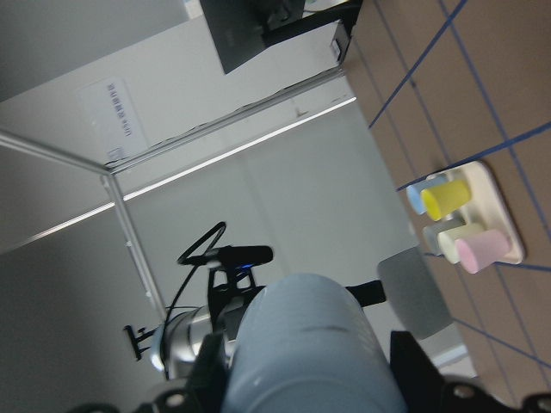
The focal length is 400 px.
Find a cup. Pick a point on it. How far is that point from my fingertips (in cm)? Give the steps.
Where the fingertips would meet: pixel (306, 350), depth ≈ 16.0 cm
Cup: pixel (479, 249), depth ≈ 80.7 cm
Forward = object depth - fingertip depth = 80.7 - 16.0 = 64.7 cm
Right of the fingertips ≈ 39.5 cm
Down from the fingertips ≈ 3.0 cm
Straight-line distance = √(forward² + right² + down²) = √(64.7² + 39.5² + 3.0²) = 75.9 cm
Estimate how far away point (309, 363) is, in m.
0.123
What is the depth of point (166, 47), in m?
2.641
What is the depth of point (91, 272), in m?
2.530
